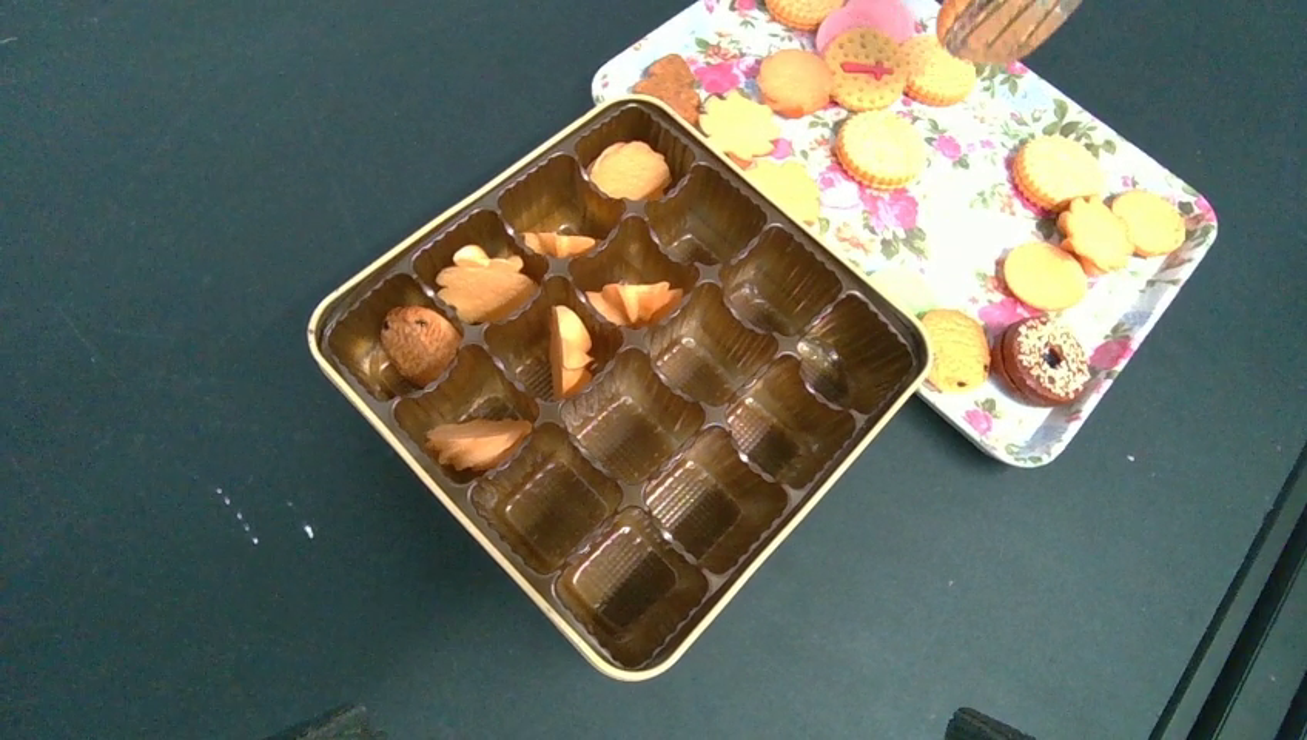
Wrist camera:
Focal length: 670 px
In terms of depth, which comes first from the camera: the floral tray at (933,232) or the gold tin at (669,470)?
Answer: The gold tin
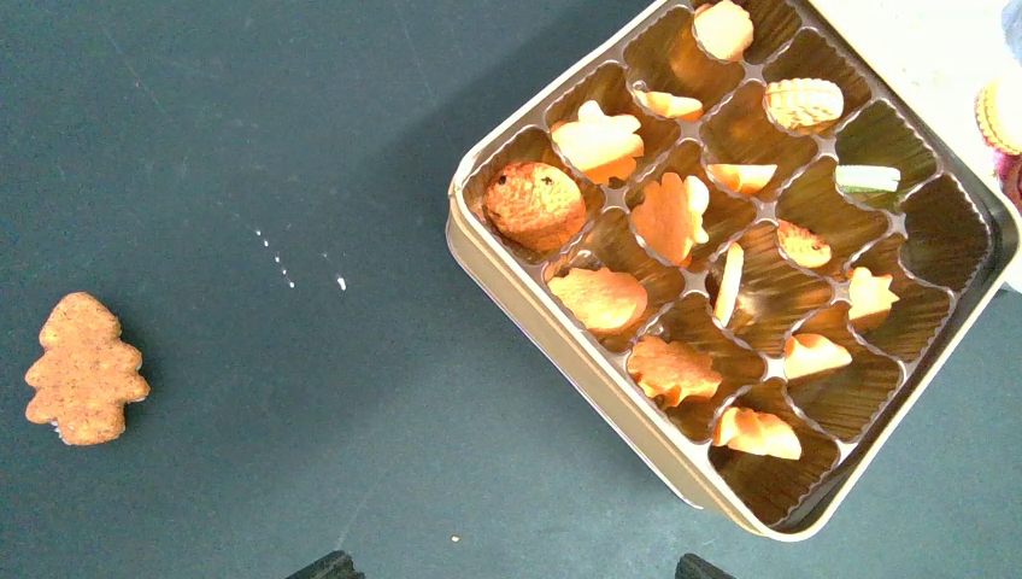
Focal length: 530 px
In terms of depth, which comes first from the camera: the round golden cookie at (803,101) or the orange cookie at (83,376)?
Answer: The orange cookie
